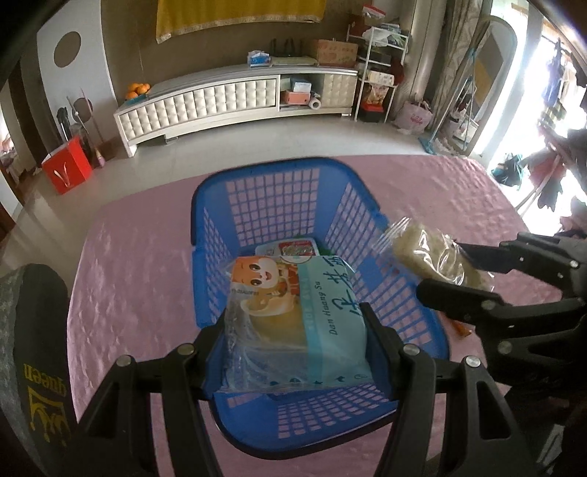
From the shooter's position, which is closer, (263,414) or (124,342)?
(263,414)

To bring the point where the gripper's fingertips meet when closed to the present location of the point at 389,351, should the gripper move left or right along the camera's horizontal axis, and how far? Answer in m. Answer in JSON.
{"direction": "right", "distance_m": 0.035}

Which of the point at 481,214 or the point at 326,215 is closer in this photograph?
the point at 326,215

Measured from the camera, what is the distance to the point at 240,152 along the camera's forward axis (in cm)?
117.1

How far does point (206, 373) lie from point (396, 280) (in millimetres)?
165

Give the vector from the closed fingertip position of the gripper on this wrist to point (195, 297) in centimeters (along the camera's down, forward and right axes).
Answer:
(0.2, 1.7, -7.3)

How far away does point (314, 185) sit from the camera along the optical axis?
0.874 ft

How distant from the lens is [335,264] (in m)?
0.128

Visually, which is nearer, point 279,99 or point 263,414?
point 263,414

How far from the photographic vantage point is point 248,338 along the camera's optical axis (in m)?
0.089

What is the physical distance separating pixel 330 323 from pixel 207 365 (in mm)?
54

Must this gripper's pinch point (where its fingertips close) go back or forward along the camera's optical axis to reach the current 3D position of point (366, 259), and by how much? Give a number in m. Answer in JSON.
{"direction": "forward", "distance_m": 0.099}

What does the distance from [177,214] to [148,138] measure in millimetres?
1292

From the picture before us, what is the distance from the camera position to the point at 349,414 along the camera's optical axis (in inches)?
4.69

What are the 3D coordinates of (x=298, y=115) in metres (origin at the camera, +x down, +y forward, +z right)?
(-0.924, 1.404, 0.007)

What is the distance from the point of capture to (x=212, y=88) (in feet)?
3.433

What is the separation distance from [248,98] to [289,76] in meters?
0.312

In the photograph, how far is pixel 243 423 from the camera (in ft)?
0.360

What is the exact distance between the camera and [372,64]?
3.648 feet

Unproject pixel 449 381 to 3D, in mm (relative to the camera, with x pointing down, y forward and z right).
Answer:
(49, 56, 55)

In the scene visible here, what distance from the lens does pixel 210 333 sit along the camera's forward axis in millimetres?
86

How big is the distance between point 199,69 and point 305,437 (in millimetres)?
1839

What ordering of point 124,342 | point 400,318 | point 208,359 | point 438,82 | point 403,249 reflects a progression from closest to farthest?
point 208,359 < point 403,249 < point 400,318 < point 124,342 < point 438,82

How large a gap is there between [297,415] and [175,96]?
1.525 meters

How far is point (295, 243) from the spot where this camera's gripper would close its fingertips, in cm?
17.6

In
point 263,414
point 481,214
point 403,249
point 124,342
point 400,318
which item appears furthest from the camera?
point 481,214

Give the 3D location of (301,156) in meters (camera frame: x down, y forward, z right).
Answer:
(-0.493, 1.180, 0.024)
